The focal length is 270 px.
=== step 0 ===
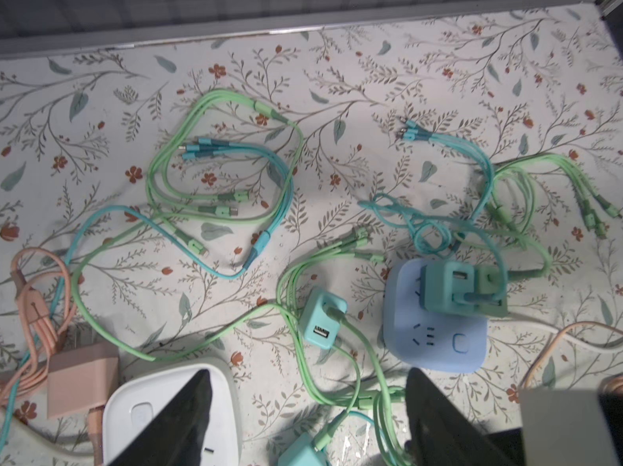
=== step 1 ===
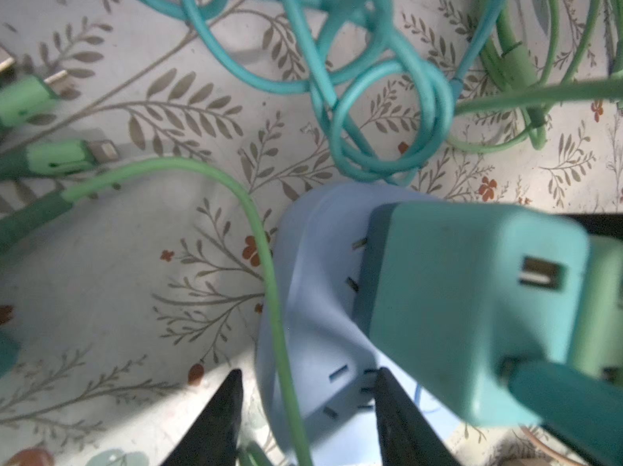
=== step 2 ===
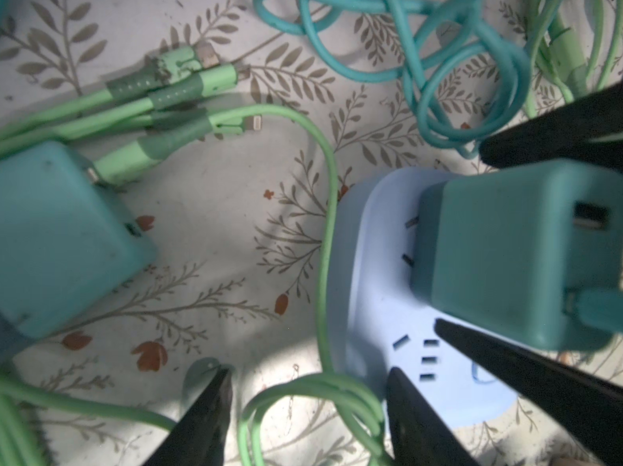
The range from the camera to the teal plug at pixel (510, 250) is 65 mm.
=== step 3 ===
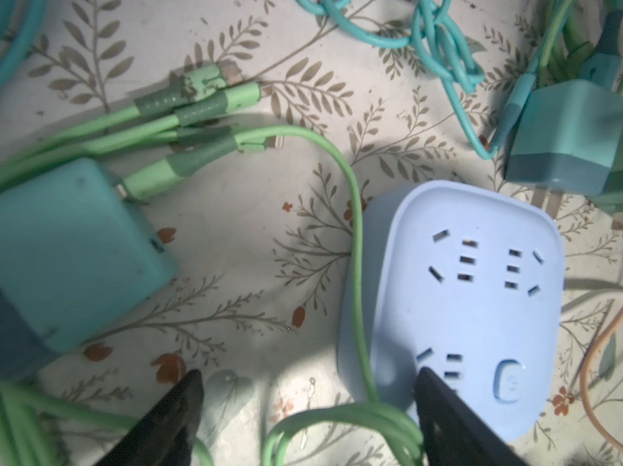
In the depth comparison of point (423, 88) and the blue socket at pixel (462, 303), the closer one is the blue socket at pixel (462, 303).
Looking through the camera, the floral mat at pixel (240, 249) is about 108 mm away.
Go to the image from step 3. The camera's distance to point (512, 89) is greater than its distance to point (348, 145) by 22 mm.
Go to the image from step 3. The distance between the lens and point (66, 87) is 89 mm.
